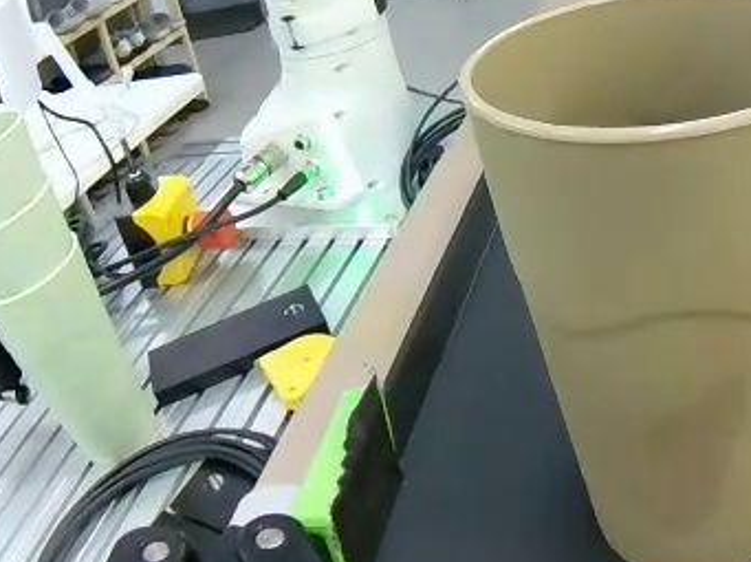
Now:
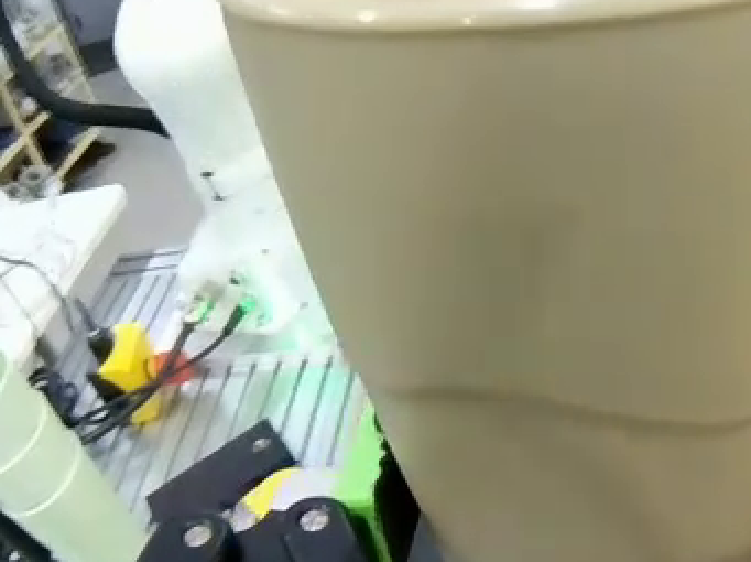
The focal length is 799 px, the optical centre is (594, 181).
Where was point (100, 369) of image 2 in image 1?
[133, 213]
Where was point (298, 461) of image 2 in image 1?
[333, 330]
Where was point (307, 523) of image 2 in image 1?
on the gripper
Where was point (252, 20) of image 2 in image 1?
moved
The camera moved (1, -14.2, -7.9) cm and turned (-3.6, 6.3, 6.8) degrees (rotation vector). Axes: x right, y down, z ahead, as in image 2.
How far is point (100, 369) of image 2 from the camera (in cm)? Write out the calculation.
Same point in image 1: (133, 213)
Lens distortion: too large to triangulate
Estimated depth ≈ 67.6 cm
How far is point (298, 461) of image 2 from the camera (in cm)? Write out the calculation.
Same point in image 1: (333, 330)
Lens distortion: too large to triangulate
Estimated depth ≈ 64.8 cm
